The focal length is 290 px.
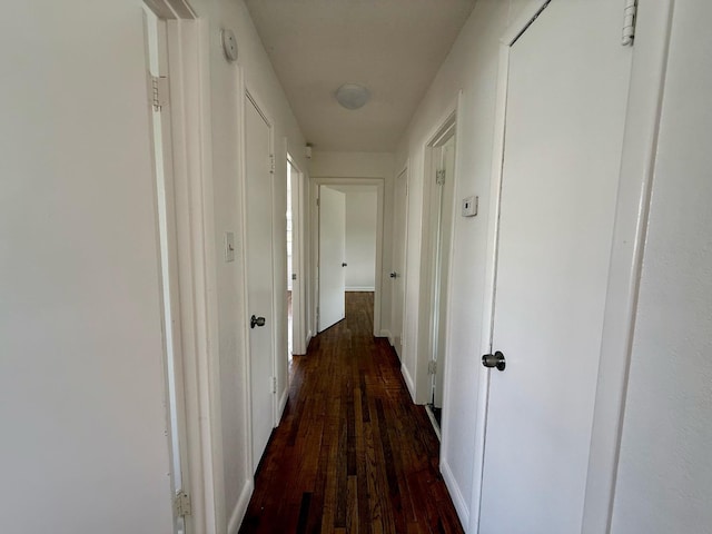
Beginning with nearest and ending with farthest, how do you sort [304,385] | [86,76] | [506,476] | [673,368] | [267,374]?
[673,368]
[86,76]
[506,476]
[267,374]
[304,385]

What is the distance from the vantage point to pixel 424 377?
239 cm

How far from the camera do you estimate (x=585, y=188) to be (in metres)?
0.70

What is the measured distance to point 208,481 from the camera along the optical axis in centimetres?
111

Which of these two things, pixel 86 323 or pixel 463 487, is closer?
pixel 86 323

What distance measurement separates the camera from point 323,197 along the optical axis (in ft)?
12.5

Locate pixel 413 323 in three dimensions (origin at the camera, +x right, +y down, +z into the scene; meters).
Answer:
(0.49, 0.49, 2.54)

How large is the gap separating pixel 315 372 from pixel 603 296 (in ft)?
8.59

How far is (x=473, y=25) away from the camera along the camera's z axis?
1327mm

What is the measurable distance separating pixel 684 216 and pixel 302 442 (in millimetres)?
2092

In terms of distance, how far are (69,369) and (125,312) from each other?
0.58ft

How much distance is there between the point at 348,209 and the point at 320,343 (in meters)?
4.00

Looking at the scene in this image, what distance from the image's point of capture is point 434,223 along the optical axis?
228 centimetres

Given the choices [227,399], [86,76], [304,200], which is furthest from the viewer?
[304,200]

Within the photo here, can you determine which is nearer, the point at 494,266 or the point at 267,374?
the point at 494,266

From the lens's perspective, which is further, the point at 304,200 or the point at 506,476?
the point at 304,200

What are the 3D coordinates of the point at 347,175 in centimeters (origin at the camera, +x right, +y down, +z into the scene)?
(-10, -113, 361)

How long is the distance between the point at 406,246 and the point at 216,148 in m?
2.00

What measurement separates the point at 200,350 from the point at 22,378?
561 mm

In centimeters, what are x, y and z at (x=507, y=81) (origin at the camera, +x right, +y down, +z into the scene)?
(54, -66, 105)

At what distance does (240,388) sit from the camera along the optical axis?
1.40 meters

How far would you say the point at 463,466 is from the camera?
1.41 meters

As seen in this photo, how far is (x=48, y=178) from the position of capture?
537mm
